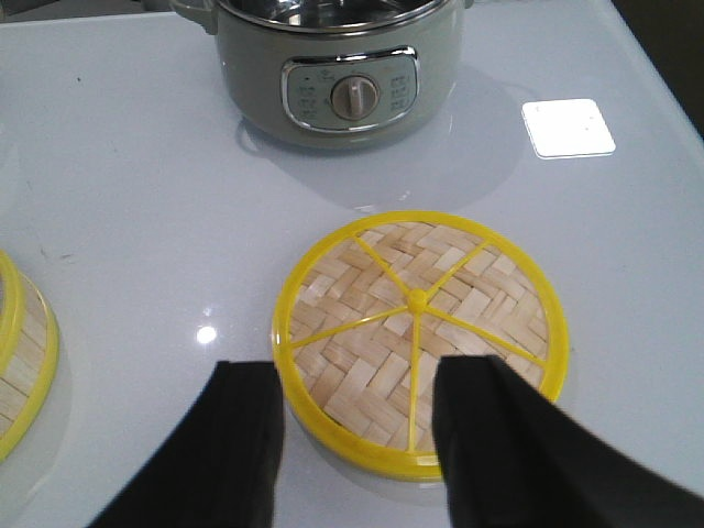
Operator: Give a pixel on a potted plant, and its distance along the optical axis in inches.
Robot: Not in this picture
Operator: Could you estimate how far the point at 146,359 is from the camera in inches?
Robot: 16.7
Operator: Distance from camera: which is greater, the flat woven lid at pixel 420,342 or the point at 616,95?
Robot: point at 616,95
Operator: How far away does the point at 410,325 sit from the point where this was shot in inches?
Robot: 15.3
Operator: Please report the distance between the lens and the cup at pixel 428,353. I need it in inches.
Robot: Not in view
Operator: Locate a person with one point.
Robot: Not visible
